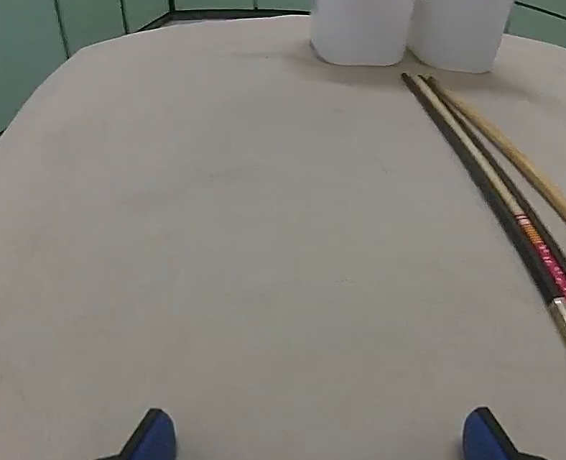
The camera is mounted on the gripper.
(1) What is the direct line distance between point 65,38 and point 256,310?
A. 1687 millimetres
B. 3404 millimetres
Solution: A.
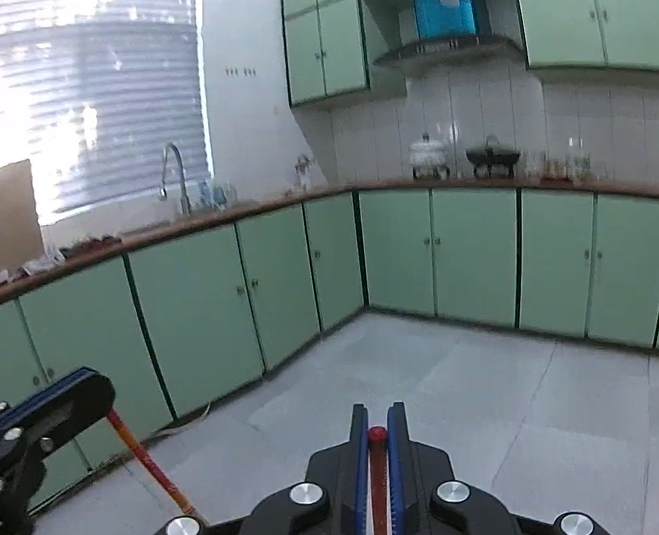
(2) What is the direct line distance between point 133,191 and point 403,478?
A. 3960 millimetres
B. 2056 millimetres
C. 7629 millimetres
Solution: B.
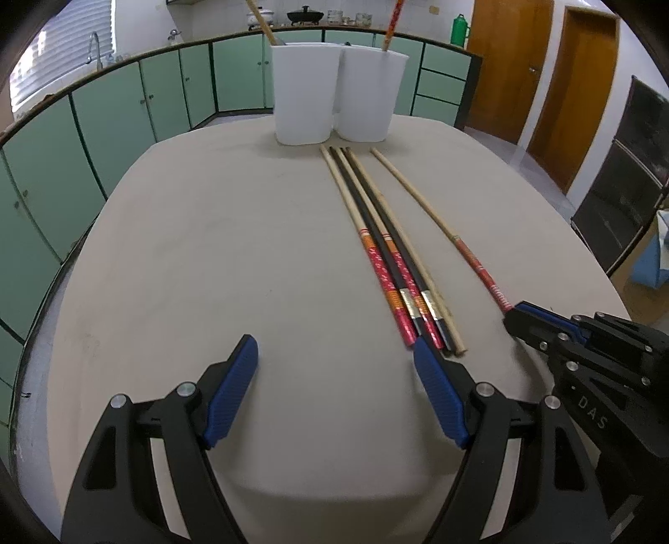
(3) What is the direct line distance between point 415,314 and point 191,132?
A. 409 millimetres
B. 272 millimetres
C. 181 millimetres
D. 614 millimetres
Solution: A.
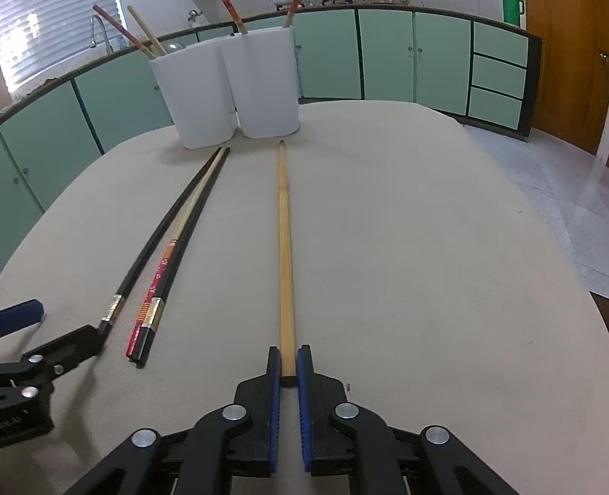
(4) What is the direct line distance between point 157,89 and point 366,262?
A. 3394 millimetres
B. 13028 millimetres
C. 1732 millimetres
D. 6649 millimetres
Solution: C.
